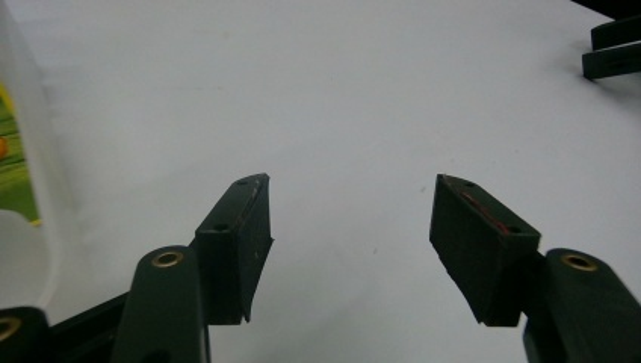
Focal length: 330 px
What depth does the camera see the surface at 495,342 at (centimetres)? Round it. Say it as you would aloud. fifteen centimetres
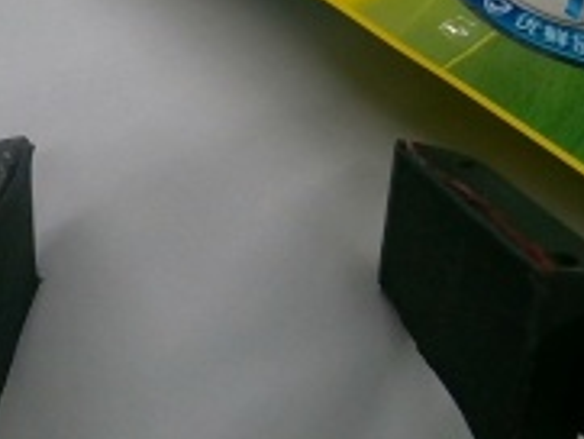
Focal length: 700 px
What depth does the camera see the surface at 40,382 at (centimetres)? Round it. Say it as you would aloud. ten centimetres
